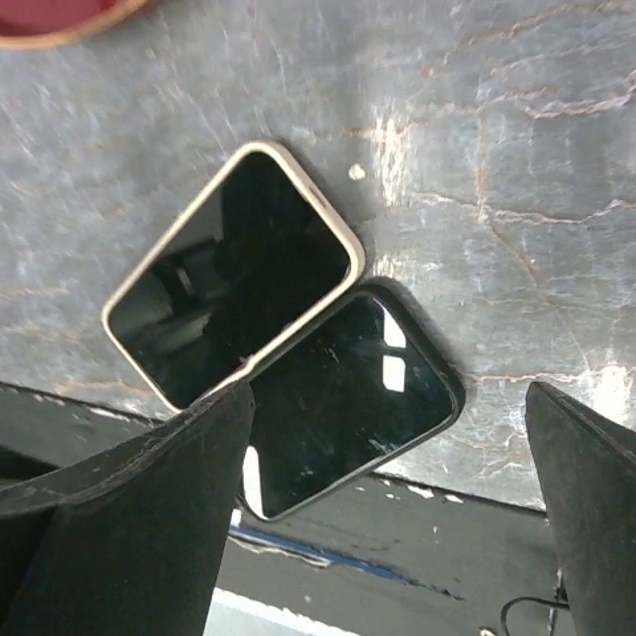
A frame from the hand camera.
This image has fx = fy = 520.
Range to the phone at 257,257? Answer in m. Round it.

0.24m.

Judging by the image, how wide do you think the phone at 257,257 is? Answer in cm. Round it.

8cm.

